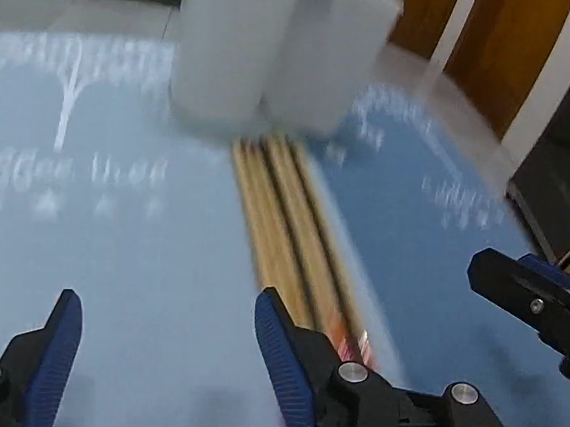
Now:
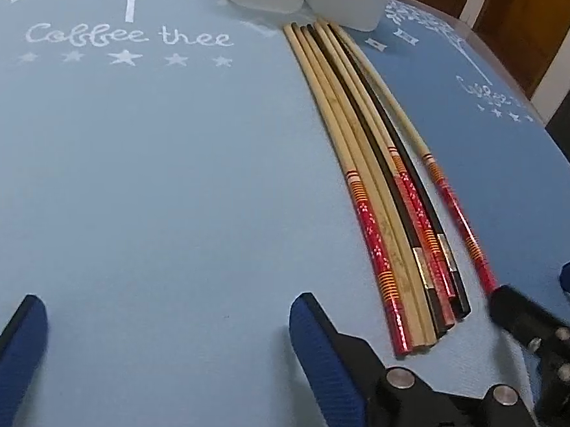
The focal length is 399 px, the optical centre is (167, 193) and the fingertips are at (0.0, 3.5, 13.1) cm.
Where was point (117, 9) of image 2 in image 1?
[48, 127]
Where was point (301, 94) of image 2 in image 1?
[239, 249]
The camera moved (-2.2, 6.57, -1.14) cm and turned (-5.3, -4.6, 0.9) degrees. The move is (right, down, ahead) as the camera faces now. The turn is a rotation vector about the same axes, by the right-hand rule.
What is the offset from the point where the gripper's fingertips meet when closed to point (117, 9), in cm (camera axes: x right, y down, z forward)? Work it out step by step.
Match in image 1: (48, 127)
Lens distortion: too large to triangulate
Estimated depth ≈ 25.9 cm
Right of the camera ≈ -3.6 cm
Down from the camera ≈ -13.0 cm
Offset = (right, down, depth) − fingertips = (-3.6, -13.0, 25.9) − (0.0, 3.5, 13.1) = (-3.6, -16.5, 12.8) cm
Between the fingers? no
